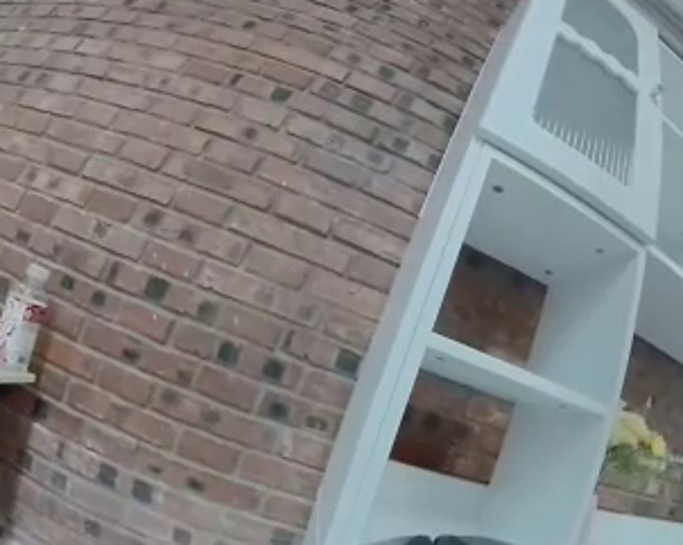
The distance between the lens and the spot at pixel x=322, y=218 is 26.8 in.
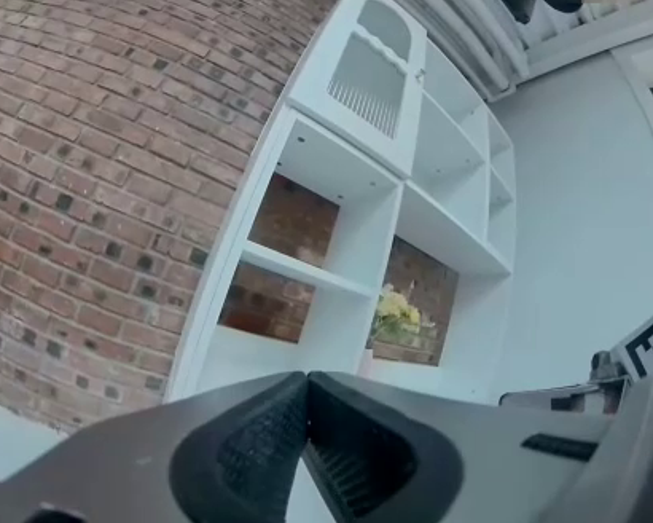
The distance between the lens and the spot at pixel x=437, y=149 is 30.0 in.
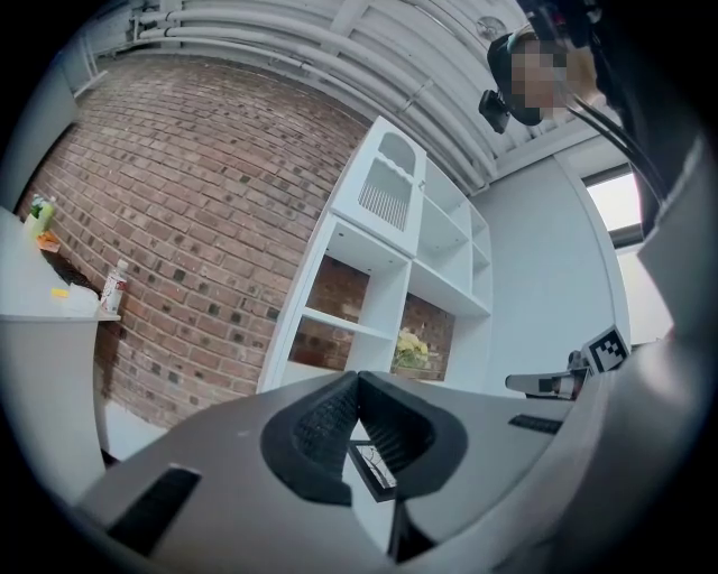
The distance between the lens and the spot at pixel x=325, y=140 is 31.4 in.
